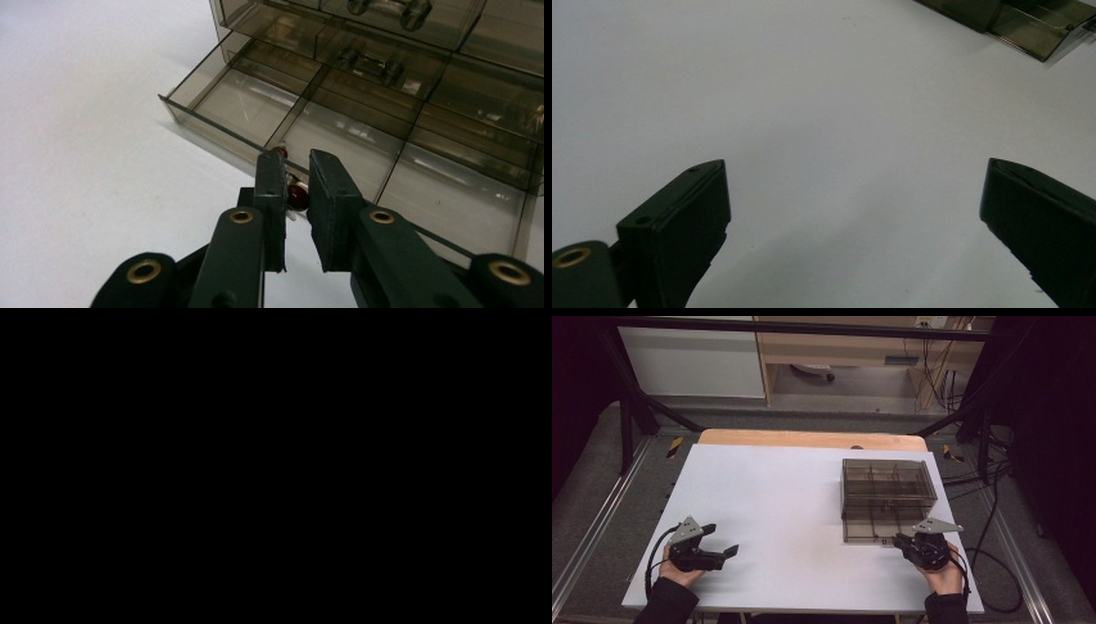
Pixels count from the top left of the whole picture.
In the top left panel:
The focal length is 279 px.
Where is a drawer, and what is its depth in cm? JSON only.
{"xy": [358, 137], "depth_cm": 18.9}
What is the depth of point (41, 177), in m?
0.191
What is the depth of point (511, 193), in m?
0.162
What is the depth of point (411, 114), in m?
0.166
